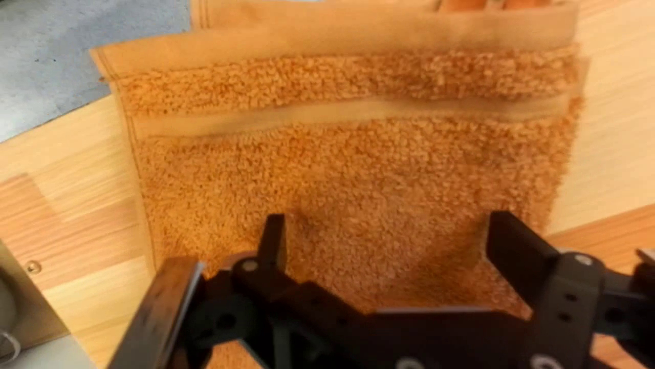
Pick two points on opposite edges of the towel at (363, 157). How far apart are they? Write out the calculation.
True size ≈ 17.9 cm
Edge pixels: (134, 157), (570, 157)
Size in pixels = 570 - 134 = 436 px
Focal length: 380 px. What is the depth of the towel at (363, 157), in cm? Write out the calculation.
Distance = focal length · true size / size in pixels = 380 · 17.9 / 436 = 15.6 cm
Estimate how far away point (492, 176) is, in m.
0.151
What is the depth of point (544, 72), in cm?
13.6
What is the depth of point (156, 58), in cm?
14.5
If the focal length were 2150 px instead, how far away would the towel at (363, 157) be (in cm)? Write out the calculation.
Distance = focal length · true size / size in pixels = 2150 · 17.9 / 436 = 88.3 cm
